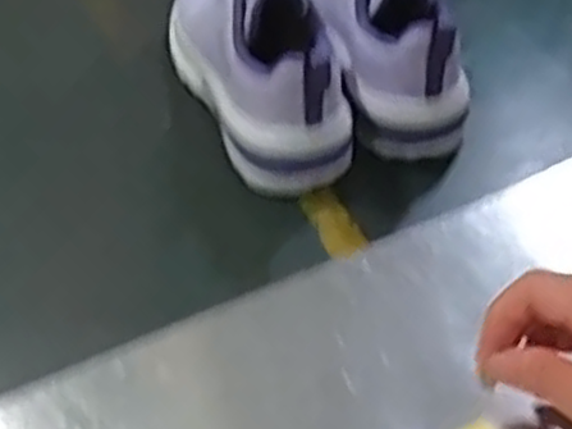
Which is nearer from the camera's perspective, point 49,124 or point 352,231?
point 352,231

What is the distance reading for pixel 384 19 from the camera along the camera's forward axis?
587 mm

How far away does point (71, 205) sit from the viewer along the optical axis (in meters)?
0.649

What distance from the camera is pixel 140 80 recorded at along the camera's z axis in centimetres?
64.5

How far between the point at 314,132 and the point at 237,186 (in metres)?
0.074

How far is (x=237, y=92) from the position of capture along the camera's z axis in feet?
1.905

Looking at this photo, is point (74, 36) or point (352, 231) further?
point (74, 36)

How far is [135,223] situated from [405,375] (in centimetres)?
25.1

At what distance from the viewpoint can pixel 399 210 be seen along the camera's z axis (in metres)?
0.605

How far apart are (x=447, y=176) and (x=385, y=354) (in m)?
0.179

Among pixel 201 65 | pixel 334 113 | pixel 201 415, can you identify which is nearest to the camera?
pixel 201 415

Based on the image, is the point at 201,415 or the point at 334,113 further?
the point at 334,113

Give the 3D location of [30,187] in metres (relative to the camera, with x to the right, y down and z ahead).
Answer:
(-0.176, -0.018, 0.646)

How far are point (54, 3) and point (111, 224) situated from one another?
0.159 m

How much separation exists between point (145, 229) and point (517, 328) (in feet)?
1.024

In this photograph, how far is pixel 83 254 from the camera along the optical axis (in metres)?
0.651

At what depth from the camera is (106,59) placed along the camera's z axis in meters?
0.644

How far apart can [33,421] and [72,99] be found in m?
0.251

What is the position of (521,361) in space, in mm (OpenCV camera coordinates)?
(102, 63, 412)

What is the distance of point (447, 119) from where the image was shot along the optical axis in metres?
0.584

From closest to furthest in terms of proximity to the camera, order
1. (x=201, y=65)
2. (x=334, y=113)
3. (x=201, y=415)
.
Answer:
(x=201, y=415) < (x=334, y=113) < (x=201, y=65)

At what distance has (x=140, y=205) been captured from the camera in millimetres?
650

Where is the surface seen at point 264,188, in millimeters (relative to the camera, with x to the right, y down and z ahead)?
(-14, -16, 590)
